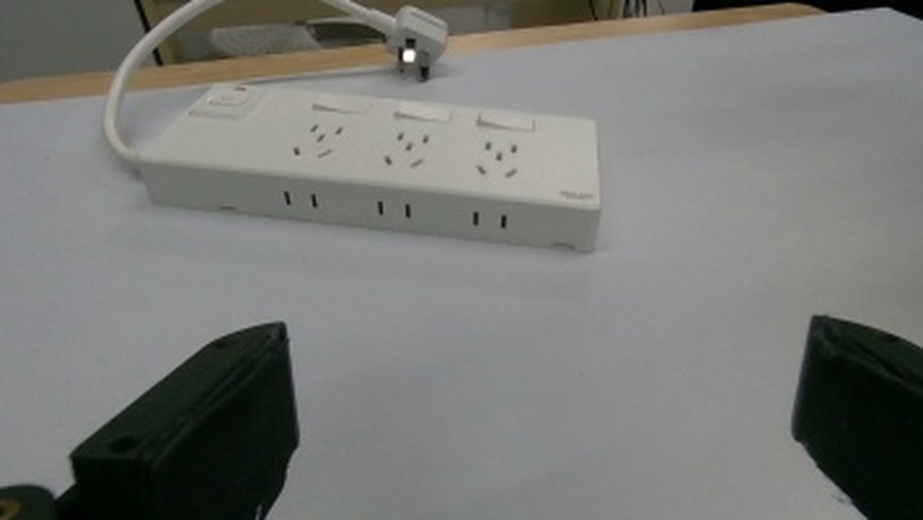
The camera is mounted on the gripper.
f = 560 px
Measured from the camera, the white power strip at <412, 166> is 10.3 inches away.
